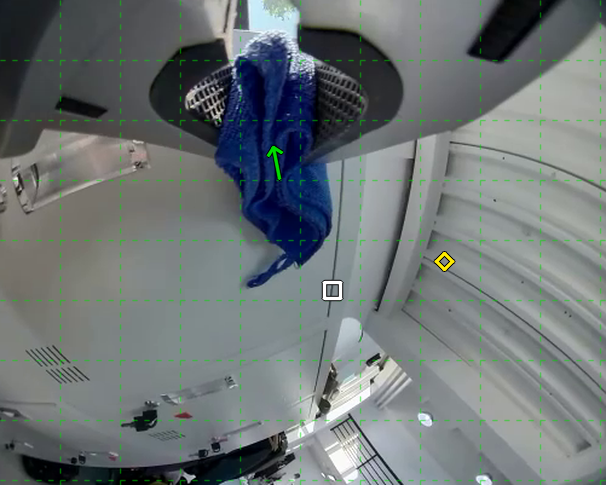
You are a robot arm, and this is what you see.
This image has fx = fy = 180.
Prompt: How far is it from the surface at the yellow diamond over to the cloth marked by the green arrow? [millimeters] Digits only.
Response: 1301

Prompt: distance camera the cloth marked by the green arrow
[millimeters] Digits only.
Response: 92

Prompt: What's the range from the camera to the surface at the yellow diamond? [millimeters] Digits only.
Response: 1011

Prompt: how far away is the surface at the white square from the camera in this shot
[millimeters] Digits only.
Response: 218

